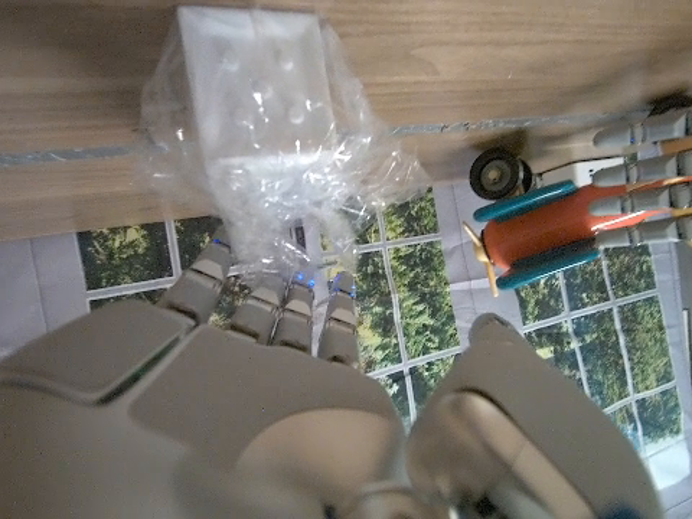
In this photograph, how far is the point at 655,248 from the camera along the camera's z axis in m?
0.763

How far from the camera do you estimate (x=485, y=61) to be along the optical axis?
19.7cm

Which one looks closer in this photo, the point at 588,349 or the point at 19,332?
the point at 19,332

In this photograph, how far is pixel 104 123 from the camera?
0.181 meters

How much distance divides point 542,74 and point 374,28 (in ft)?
0.498

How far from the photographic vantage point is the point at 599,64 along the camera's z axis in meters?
0.232

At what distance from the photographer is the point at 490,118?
30.1 cm

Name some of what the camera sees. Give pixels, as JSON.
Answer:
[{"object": "boxy small box", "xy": [255, 72]}]

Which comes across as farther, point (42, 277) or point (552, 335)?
point (552, 335)

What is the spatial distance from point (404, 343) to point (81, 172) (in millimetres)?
481

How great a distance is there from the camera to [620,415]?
0.691 m

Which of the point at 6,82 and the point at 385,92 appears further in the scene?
the point at 385,92

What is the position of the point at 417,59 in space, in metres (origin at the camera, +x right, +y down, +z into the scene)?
(0.039, -0.101, 0.181)

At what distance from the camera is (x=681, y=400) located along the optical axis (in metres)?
0.747

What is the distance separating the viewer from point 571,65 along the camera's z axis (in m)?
0.226

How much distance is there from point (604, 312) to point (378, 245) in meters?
0.541

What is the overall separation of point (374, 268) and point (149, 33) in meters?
0.454

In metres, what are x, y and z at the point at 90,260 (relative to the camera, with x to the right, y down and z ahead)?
(-0.348, 0.002, 0.429)
